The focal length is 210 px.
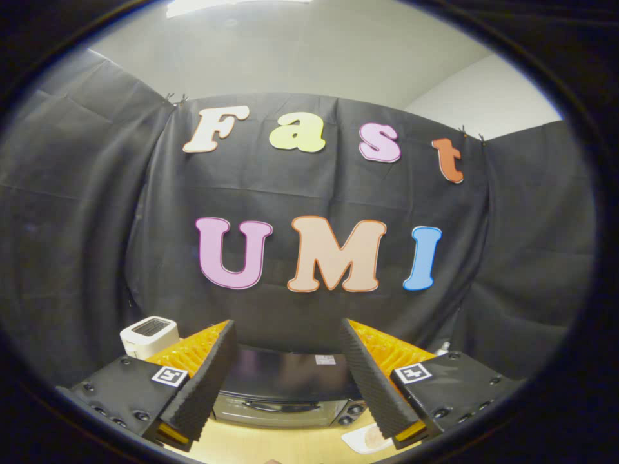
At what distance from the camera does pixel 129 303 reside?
686mm

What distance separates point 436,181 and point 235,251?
0.925m

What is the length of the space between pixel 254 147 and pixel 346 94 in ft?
4.177

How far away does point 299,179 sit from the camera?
0.781 metres

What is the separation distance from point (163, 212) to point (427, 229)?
1.117 m

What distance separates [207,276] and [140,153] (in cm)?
75.7

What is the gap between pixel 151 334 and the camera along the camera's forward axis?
45.3 cm

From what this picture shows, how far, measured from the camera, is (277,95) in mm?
821

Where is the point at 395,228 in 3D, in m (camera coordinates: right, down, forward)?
(0.339, -0.018, 0.783)

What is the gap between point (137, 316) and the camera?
26.91 inches

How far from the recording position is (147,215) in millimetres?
720

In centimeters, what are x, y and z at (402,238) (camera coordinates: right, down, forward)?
(36.8, 2.7, 78.3)

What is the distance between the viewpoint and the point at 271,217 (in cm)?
76.3

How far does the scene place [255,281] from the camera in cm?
74.5

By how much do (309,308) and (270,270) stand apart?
222 millimetres

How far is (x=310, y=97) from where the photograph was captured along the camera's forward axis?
0.827 metres

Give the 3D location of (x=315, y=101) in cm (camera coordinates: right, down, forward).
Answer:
(4.5, -71.5, 82.5)

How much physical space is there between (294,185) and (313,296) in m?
0.481
